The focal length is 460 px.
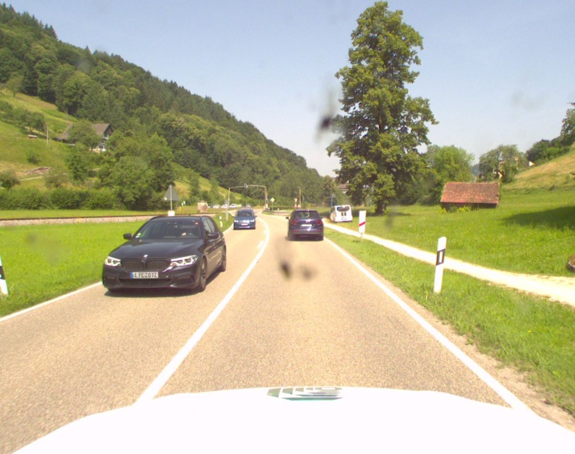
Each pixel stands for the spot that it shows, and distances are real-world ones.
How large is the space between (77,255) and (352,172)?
1812 inches

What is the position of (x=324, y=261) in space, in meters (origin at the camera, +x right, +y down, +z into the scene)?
(1.16, 1.04, 14.26)

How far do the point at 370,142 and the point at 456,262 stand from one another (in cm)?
4744

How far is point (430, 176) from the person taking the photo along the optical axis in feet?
208

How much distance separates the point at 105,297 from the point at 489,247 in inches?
600

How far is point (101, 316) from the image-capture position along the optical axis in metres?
6.96

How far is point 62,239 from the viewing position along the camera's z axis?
1241 inches

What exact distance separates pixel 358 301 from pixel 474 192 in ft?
170

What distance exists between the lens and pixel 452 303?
694cm

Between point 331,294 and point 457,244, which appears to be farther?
point 457,244

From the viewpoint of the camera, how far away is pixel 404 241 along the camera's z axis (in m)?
23.4

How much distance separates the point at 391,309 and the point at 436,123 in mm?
56997

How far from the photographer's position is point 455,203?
54822 mm

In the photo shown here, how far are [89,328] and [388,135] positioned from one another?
54886mm

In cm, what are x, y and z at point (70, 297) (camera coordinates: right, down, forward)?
(-397, 127, 864)

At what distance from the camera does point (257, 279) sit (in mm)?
10606

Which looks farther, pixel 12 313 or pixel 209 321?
pixel 12 313

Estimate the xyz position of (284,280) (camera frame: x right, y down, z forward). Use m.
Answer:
(-0.05, 1.17, 10.38)

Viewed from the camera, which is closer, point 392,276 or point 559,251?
point 392,276

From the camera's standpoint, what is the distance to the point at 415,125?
6368cm

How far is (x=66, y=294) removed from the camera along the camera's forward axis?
30.0 ft

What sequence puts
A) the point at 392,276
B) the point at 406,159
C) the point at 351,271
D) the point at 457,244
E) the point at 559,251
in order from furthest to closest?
the point at 406,159 → the point at 457,244 → the point at 559,251 → the point at 351,271 → the point at 392,276

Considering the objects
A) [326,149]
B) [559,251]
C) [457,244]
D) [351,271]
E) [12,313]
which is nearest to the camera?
[12,313]
